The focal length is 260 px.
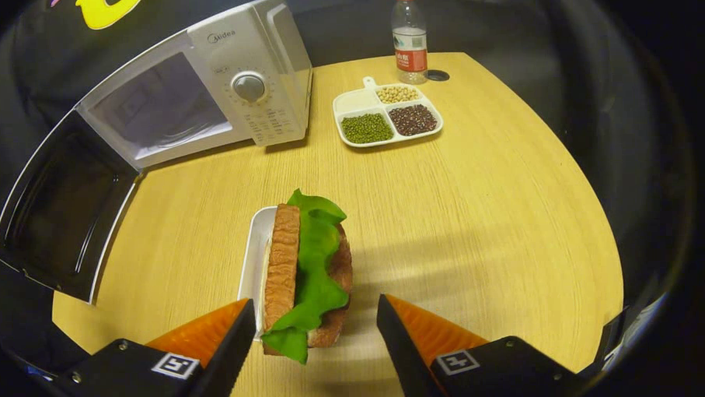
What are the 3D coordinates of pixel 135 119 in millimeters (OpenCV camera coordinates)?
(-390, -170, 302)

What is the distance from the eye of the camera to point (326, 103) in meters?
0.412

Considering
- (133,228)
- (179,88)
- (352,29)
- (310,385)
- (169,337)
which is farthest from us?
(352,29)

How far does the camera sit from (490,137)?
31.3 cm

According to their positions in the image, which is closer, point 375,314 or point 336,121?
point 375,314

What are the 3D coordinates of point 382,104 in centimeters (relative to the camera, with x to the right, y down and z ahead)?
(5.2, -16.6, 36.4)

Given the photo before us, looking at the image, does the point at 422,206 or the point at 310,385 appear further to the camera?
the point at 422,206

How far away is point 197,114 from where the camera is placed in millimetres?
333

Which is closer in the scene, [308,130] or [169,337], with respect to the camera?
[169,337]

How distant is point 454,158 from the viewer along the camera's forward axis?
0.993 feet

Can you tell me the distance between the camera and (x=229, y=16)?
162 mm

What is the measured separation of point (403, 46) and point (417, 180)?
10.43 inches

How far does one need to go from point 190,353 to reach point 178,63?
0.363 metres

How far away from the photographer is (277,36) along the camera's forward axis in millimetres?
247

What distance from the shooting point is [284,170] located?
1.101 feet

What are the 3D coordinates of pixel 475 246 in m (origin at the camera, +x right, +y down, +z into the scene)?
(0.132, 0.056, 0.237)

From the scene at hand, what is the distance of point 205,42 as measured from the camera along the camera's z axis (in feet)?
0.600

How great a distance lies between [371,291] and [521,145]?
30.9cm

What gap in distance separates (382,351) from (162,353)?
0.643 ft

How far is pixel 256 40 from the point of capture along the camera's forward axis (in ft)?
0.655

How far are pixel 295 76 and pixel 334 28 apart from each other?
28.2 centimetres

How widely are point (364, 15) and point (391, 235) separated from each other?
0.553m

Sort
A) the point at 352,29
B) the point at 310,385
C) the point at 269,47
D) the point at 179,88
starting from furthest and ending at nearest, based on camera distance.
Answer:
the point at 352,29, the point at 179,88, the point at 269,47, the point at 310,385
